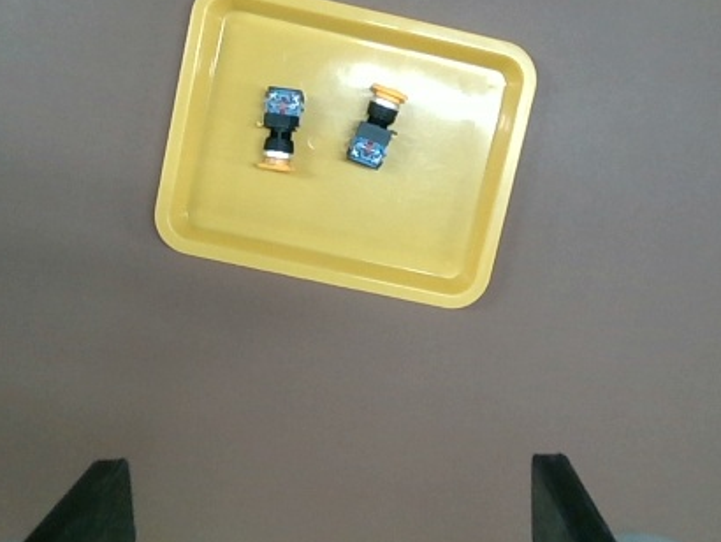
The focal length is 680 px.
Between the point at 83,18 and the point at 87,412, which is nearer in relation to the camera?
the point at 83,18

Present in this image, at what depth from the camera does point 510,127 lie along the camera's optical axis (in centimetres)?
65.0

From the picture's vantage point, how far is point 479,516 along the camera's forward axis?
747mm

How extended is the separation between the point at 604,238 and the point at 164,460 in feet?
1.681

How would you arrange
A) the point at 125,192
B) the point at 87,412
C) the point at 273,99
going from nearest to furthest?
the point at 273,99 → the point at 125,192 → the point at 87,412

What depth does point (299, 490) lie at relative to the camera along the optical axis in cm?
74.1

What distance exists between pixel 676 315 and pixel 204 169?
0.507 m

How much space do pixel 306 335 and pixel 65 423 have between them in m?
0.270

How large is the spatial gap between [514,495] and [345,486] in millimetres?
181

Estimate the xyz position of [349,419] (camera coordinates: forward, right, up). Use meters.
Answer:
(0.727, -0.012, -0.154)

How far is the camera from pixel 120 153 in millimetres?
676

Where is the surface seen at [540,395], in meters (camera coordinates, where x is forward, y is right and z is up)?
(0.721, 0.189, -0.129)

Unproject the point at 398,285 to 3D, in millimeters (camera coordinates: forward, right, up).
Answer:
(677, 38, -14)

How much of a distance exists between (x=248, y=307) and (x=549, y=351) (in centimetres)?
31.4

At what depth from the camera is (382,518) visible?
0.747 meters

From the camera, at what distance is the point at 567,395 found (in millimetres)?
720

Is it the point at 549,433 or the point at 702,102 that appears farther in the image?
the point at 549,433

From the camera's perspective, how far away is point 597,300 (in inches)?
27.59

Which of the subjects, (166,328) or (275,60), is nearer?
(275,60)

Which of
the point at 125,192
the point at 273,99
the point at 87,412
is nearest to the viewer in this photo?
the point at 273,99

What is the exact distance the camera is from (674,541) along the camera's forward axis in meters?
0.751

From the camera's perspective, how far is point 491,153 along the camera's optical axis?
2.202 feet

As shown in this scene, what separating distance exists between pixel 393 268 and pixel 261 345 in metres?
0.158
